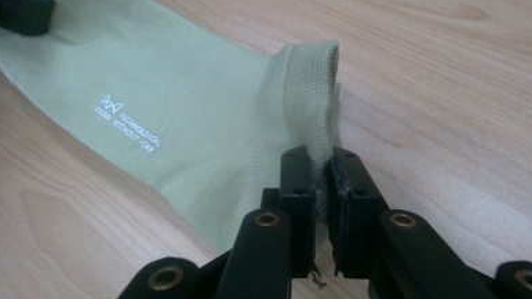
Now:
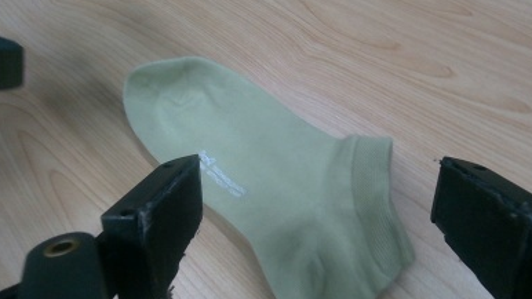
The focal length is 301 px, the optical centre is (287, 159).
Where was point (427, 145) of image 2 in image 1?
[378, 62]
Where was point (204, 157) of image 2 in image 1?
[108, 104]
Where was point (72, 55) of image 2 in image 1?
out of view
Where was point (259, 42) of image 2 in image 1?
out of view
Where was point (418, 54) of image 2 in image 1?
out of view
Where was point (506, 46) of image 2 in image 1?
out of view
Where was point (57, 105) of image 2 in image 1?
out of view
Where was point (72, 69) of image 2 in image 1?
out of view
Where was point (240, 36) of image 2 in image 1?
out of view
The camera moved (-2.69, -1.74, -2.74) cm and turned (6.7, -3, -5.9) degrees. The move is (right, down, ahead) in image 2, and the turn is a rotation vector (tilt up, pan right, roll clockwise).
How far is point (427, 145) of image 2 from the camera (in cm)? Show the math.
Same point in image 1: (378, 62)
Lens distortion: small
Without the rotation = (378, 62) rotated by (-6.7, 3, 5.9) degrees = (400, 109)
Disparity in y = 109 − 145 = -36 px
Pixels from centre = 109 − 159 = -50 px
Depth = (focal length × move down − pixels from centre × move ahead) / disparity = (301 × (-1.74) − (-50) × (-2.74)) / (-36) = (-523.74 − 137) / (-36) = -660.74 / (-36) = 18.4 cm
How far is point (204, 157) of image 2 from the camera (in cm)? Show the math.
Same point in image 1: (108, 104)
Lens distortion: small
Without the rotation = (108, 104) rotated by (-6.7, 3, 5.9) degrees = (136, 124)
Disparity in x = 136 − 204 = -68 px
Pixels from centre = 136 − 287 = -151 px
Depth = (focal length × move right − pixels from centre × move ahead) / disparity = (301 × (-2.69) − (-151) × (-2.74)) / (-68) = (-809.69 − 413.74) / (-68) = -1223.43 / (-68) = 18.0 cm
